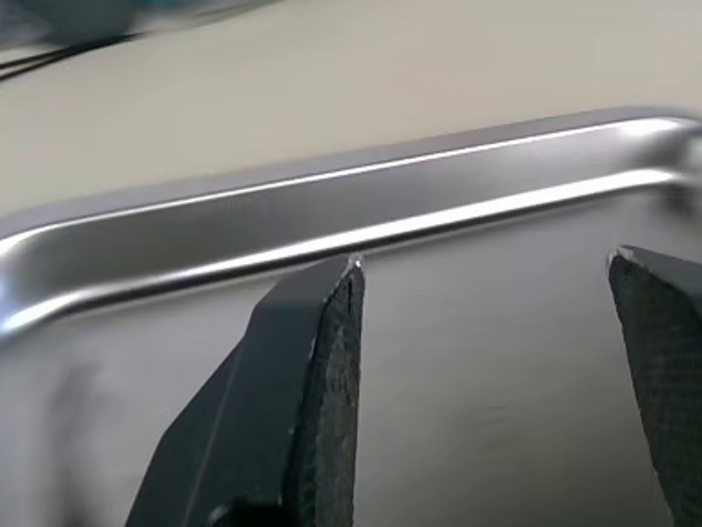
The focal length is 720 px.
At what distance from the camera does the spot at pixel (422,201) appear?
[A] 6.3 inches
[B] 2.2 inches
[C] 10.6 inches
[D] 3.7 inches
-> C
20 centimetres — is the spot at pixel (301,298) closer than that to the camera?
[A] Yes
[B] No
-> A
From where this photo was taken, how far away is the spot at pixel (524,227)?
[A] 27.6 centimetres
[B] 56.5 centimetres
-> A
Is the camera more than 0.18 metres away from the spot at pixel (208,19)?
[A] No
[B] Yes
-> B
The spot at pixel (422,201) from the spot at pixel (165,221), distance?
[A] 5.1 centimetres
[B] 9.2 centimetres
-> B
